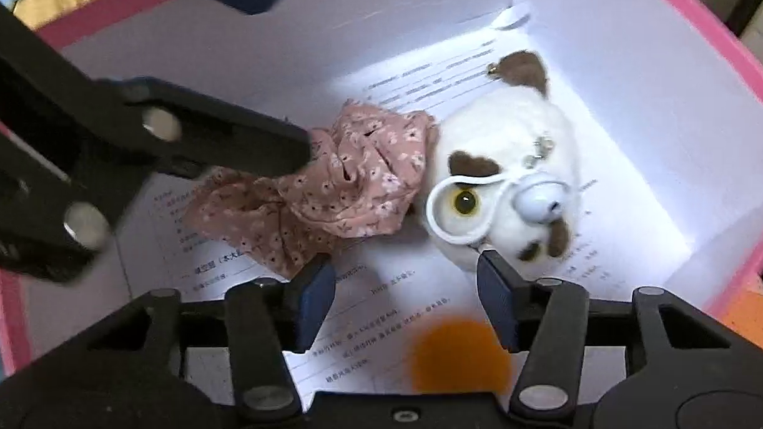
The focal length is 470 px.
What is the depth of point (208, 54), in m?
0.21
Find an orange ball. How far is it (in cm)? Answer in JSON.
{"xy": [459, 355], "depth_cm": 20.3}
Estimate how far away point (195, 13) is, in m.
0.18
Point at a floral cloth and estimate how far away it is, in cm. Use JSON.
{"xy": [358, 187], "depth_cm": 18.3}
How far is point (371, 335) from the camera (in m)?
0.20
